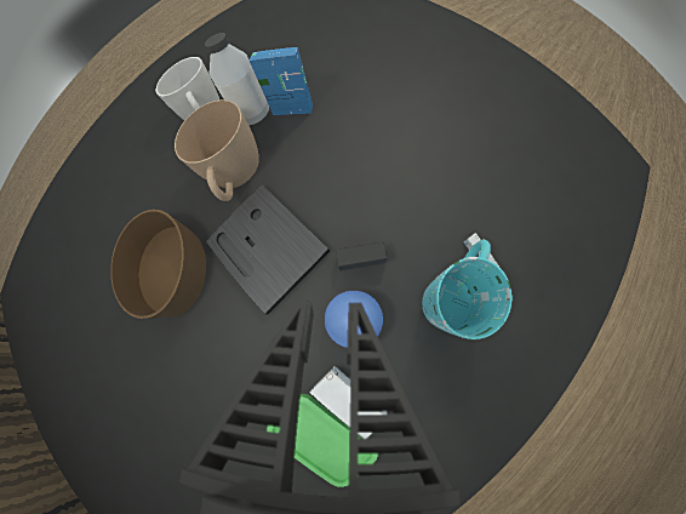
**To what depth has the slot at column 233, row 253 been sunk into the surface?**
0.6 cm

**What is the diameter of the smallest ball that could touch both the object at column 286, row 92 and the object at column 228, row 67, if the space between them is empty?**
1.1 cm

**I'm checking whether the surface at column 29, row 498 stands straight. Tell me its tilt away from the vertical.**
0 deg

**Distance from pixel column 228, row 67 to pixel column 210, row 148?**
12.9 cm

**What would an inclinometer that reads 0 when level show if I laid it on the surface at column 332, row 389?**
0 deg

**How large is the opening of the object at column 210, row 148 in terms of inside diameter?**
9.5 cm

